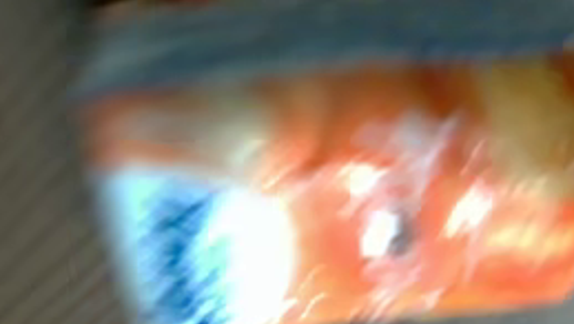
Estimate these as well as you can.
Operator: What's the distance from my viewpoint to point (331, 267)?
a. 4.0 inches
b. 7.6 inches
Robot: a
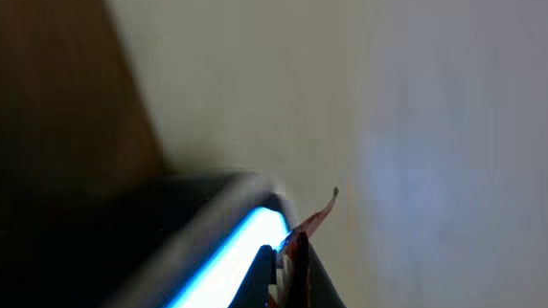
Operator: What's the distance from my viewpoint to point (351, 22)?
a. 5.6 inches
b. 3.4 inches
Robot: a
